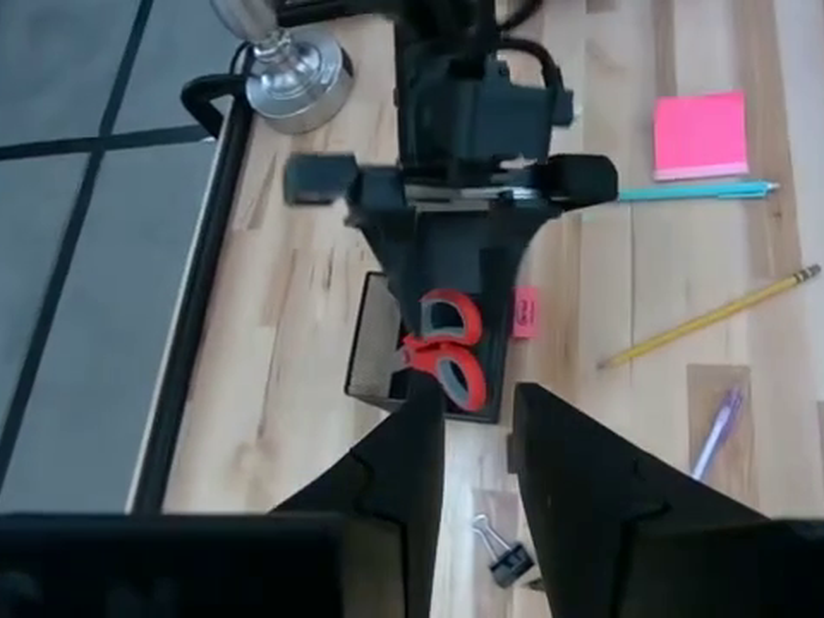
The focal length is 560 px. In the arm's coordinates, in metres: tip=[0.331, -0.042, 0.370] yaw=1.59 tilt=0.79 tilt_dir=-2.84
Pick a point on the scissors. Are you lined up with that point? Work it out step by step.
Scissors: at (442, 340)
Going straight down, the gripper lands at: (571, 515)
Error right in the image ≈ -0.057 m
Error up in the image ≈ 0.087 m
Image right, in the arm's axes = (cos(yaw), sin(yaw)) = (cos(1.59), sin(1.59)) = (-0.019, 1.000)
Image up, in the arm's axes = (-sin(yaw), cos(yaw)) = (-1.000, -0.019)
Move = error right × image right + error up × image up = -0.057 × (-0.019, 1.000) + 0.087 × (-1.000, -0.019) = (-0.086, -0.059) m
Goal = tip + move = (0.331, -0.042) + (-0.086, -0.059) = (0.245, -0.101) m
Distance to move = √((-0.086)² + (-0.059)²) = 0.104 m
Lined up (within 0.02 m)? 0.104 ≥ 0.02, so no
